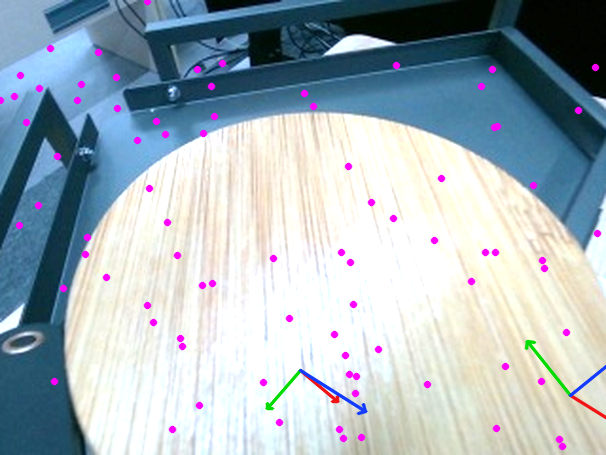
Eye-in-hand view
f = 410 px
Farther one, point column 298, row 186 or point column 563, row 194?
Point column 563, row 194.
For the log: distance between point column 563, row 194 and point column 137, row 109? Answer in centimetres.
26.8 cm.
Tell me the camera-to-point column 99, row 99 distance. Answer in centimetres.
166.3 cm.
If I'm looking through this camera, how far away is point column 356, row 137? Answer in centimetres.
9.1 cm.
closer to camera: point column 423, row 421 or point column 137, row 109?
Point column 423, row 421.
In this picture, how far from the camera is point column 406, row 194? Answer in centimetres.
8.1 cm.
